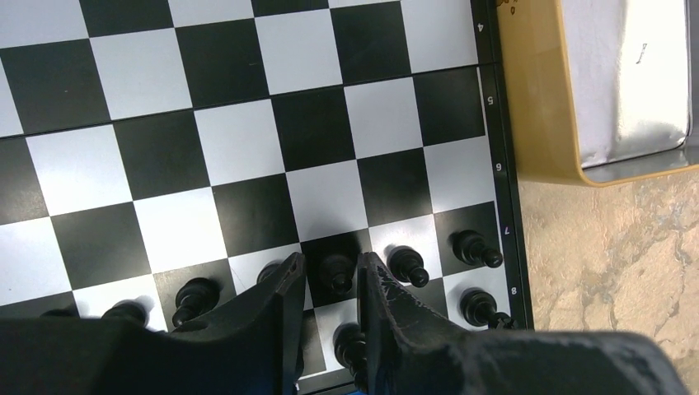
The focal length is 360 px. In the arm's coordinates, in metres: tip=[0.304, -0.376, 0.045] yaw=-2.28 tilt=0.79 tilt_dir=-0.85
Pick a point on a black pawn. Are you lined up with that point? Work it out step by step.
Black pawn: pixel (406, 263)
Spot straight below the gripper: (333, 255)
Gap right in the image ≈ 0.031 m
Gap up in the image ≈ -0.002 m
Image right, in the arm's axes = (cos(yaw), sin(yaw)) = (cos(-2.28), sin(-2.28)) = (-0.651, -0.759)
Image up, in the arm's axes = (-sin(yaw), cos(yaw)) = (0.759, -0.651)
Move = gap right × image right + gap up × image up = 0.031 × (-0.651, -0.759) + (-0.002) × (0.759, -0.651) = (-0.022, -0.022) m
Target = tip + move = (0.304, -0.376) + (-0.022, -0.022) = (0.282, -0.398) m
Distance to move = √((-0.022)² + (-0.022)²) = 0.031 m
Lined up (within 0.02 m)? 0.031 ≥ 0.02, so no
